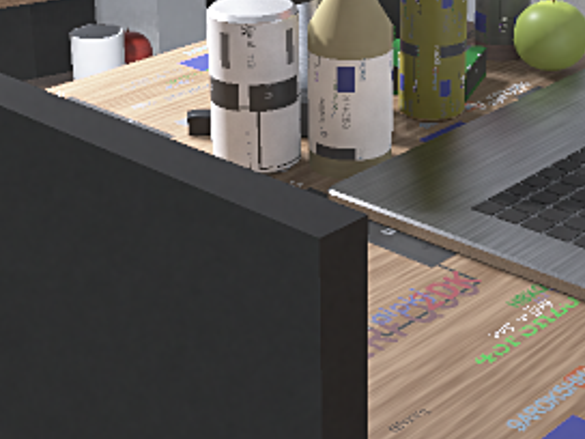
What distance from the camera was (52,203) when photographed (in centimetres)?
42.8

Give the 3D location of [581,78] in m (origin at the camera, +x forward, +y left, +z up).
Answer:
(1.049, -0.246, 0.120)

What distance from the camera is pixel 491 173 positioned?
2.866 feet

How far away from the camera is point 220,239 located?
0.366 m

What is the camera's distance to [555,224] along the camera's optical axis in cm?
79.8

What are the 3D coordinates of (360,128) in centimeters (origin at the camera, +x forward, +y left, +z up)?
(88.0, -4.8, 6.5)

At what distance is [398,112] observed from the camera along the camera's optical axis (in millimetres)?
1017

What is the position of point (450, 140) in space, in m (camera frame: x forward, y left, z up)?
(0.929, -0.119, 0.059)

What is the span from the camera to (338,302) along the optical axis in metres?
0.349

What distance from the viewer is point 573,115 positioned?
0.972 m

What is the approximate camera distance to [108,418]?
1.467ft

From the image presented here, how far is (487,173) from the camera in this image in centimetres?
87.4
